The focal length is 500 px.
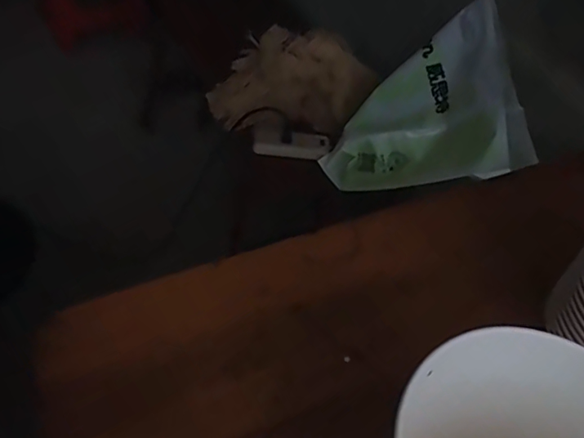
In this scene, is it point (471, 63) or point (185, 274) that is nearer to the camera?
point (185, 274)

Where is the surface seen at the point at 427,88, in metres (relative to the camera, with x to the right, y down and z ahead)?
(0.223, -0.214, 0.801)

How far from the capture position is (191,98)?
1.868 m

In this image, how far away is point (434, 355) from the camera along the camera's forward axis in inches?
11.04

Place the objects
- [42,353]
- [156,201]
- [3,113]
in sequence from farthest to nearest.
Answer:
[156,201] > [3,113] > [42,353]

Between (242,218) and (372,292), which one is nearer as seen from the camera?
(372,292)

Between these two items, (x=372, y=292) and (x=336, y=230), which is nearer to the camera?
(x=372, y=292)

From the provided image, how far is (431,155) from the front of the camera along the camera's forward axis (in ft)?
2.590

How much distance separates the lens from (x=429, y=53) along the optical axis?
791 millimetres

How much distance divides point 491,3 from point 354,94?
29.1cm

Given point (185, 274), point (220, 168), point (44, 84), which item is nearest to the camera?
point (185, 274)

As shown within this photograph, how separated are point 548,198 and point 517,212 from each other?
0.203 ft

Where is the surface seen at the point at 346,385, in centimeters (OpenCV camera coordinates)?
(4.6, 13.8, 40.8)

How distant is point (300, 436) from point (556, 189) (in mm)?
448

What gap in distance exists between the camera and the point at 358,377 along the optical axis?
0.413m

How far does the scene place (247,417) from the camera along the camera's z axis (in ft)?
1.272

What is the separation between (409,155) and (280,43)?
30.0cm

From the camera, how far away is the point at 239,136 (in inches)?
37.04

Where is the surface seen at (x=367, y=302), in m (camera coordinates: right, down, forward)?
(0.072, 0.080, 0.470)

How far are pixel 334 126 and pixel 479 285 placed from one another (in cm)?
52.3

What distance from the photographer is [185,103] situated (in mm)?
1865

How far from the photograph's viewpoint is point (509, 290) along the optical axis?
51.3 cm

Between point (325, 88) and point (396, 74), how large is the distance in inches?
5.67
